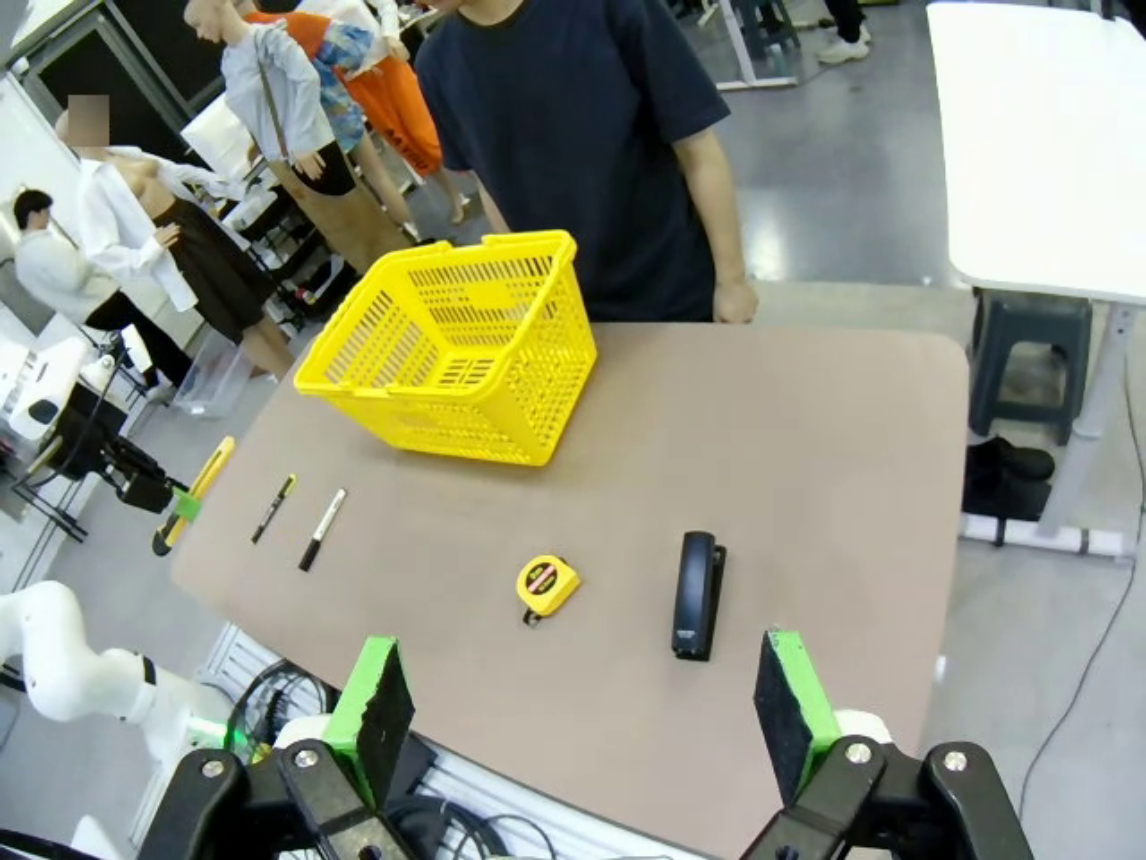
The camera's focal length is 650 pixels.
### longest dimension the stapler near (697, 592)
(1) 2.7 cm
(2) 5.7 cm
(3) 12.0 cm
3

### Looking at this photo, what's the depth of the person near (591, 126)?
(1) 127.4 cm
(2) 53.1 cm
(3) 82.3 cm
3

### Who's closer to the camera, the stapler near (697, 592) or the basket near (448, 350)?
(1) the stapler
(2) the basket
1

